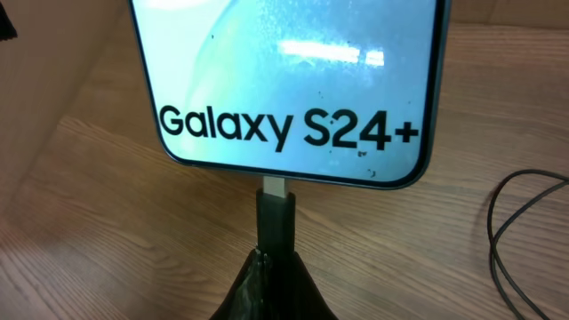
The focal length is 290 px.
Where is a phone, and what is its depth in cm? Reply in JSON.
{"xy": [293, 83], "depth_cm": 6.5}
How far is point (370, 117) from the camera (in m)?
0.06
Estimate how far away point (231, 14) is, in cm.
6.5
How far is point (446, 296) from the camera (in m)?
0.35
